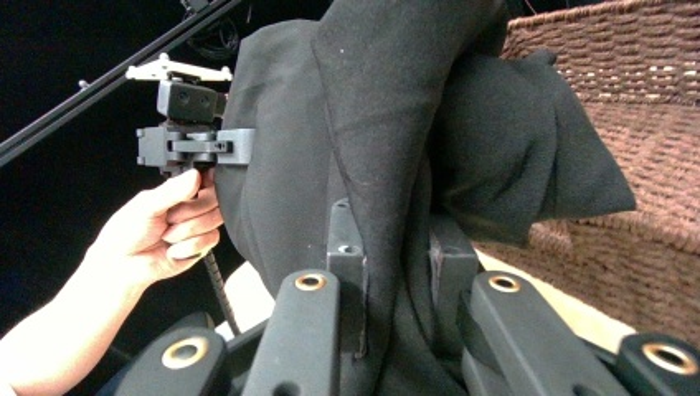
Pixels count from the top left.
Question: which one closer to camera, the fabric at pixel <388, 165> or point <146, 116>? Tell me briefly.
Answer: the fabric at pixel <388, 165>

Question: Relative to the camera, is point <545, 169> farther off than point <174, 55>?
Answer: No.

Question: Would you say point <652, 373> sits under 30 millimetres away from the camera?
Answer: No.

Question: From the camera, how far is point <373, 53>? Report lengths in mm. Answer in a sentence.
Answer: I'd say 75 millimetres.

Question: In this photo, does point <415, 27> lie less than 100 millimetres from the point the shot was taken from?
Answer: Yes.

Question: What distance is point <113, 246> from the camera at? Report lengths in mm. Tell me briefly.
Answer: Estimated at 293 millimetres.

